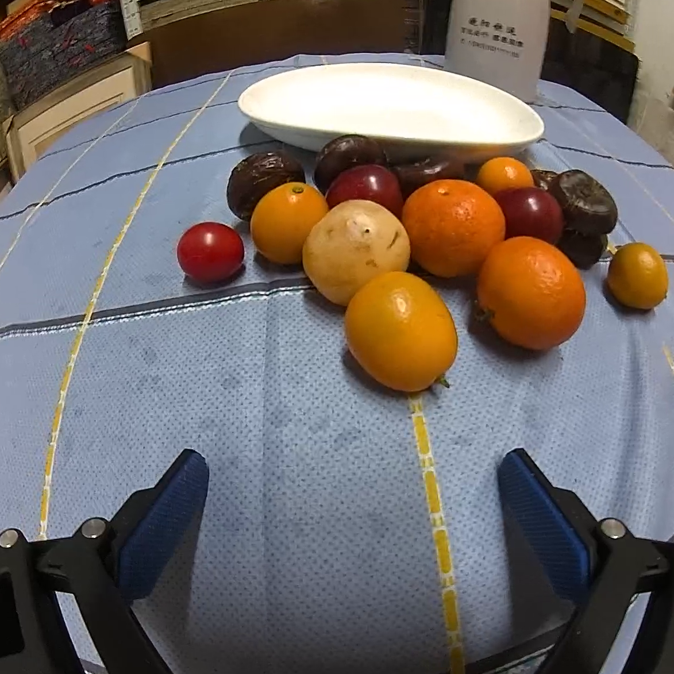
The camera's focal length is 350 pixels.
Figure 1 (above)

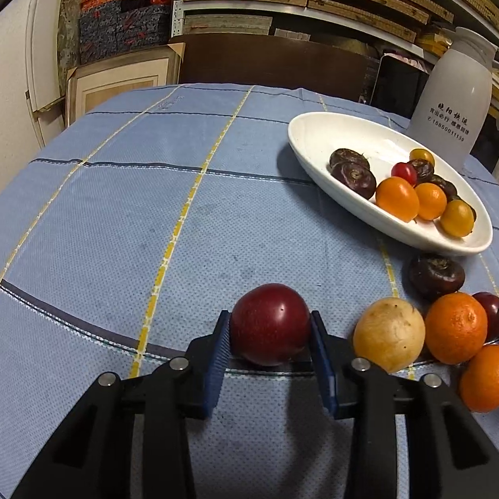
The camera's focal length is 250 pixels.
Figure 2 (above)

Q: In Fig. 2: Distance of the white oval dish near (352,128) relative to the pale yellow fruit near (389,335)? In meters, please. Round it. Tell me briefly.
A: I get 0.30 m.
